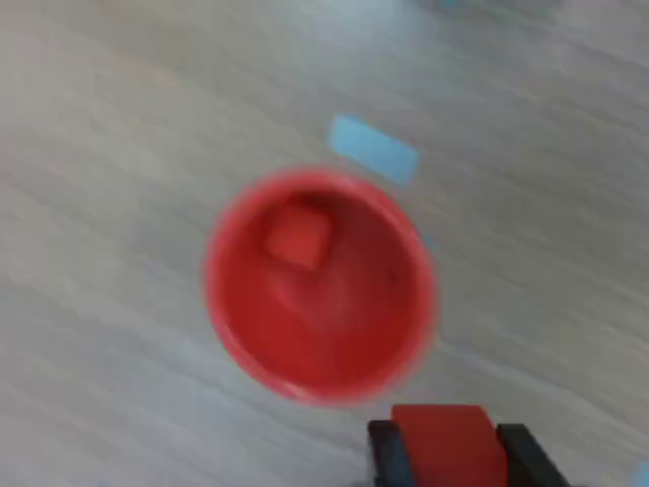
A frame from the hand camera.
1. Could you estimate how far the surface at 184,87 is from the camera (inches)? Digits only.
12.5
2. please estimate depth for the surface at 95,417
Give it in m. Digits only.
0.368
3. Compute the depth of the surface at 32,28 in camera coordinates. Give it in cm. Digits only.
32.5
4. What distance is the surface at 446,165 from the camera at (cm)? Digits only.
30.5
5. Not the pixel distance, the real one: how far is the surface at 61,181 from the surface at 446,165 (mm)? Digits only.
206
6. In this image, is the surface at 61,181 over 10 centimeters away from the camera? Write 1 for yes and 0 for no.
1
